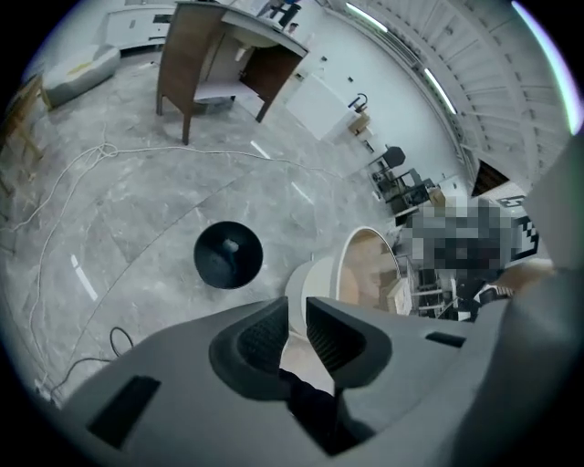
Can you tell how far the point at 296,151 is from the camera?
Roughly 118.9 cm from the viewpoint.
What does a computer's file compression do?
It encodes data more compactly so that files take up less storage space.
Which is more close to camera, the point at 186,127 or the point at 360,181?
The point at 186,127, by the look of it.
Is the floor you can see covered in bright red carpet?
No, it's grey and looks hard.
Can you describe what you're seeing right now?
I see my gripper in front of a dark round container and a pale open container on a grey floor, with a brown desk, cables and a cluttered white-walled room behind them.
how far away is the dark bin located at 228,255 from the camera in this shot
Somewhere near 56.9 cm.
